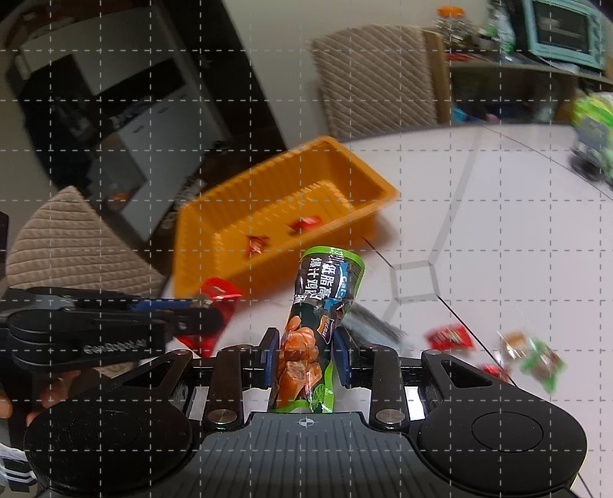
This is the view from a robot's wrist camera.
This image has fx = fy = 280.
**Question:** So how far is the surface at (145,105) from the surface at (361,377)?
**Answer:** 2.782 m.

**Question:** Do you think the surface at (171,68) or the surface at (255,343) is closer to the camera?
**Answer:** The surface at (255,343).

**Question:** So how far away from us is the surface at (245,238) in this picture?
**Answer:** 0.436 m.

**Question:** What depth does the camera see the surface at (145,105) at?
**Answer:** 1.964 m.

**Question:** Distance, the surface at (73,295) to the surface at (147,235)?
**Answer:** 2.177 m.

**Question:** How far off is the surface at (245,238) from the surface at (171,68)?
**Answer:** 2.907 m.

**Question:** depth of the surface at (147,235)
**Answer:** 2.019 m.

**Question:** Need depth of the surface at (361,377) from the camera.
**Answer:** 0.095 m.

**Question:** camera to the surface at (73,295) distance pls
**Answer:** 0.154 m.

